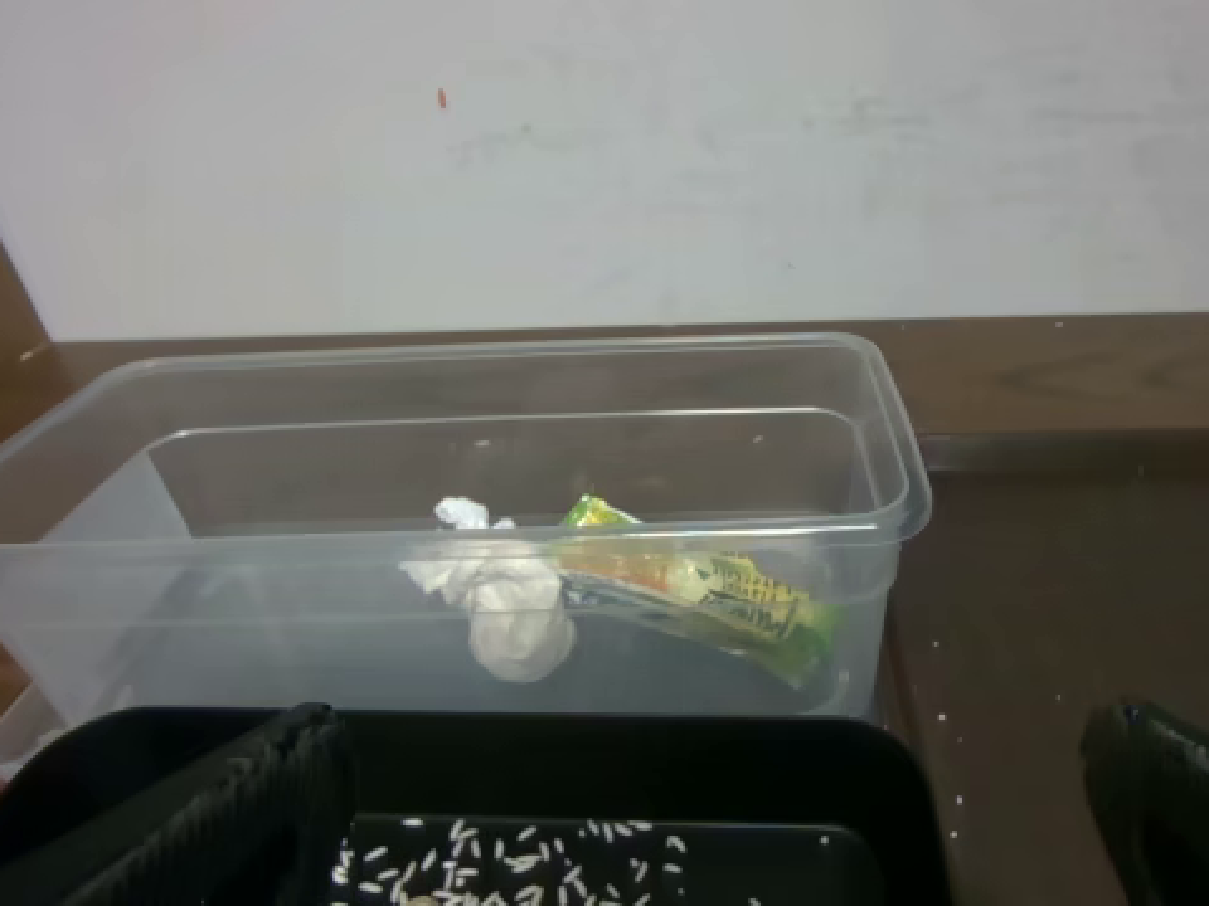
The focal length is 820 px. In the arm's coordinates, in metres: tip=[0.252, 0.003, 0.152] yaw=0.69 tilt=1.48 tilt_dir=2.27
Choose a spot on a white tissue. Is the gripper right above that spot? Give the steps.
White tissue: pixel (492, 577)
Spot straight below the gripper: below the image
Error right in the image ≈ -0.065 m
Error up in the image ≈ 0.121 m
Image right, in the arm's axes = (cos(yaw), sin(yaw)) = (cos(0.69), sin(0.69)) = (0.771, 0.637)
Image up, in the arm's axes = (-sin(yaw), cos(yaw)) = (-0.637, 0.771)
Move = error right × image right + error up × image up = -0.065 × (0.771, 0.637) + 0.121 × (-0.637, 0.771) = (-0.127, 0.052) m
Target = tip + move = (0.252, 0.003) + (-0.127, 0.052) = (0.125, 0.055) m
Length of the move = √((-0.127)² + 0.052²) = 0.137 m
Lined up (within 0.02 m)? 0.137 ≥ 0.02, so no
